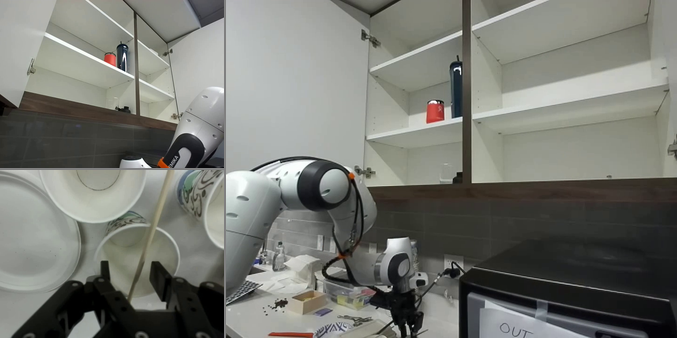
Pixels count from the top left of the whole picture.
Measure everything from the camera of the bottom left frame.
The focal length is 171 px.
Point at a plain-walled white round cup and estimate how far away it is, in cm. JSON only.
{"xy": [92, 205], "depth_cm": 19.4}
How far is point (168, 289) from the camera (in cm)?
12.7
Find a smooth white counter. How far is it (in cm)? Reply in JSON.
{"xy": [1, 315], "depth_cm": 39.1}
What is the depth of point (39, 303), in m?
0.366
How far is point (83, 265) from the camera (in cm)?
31.3
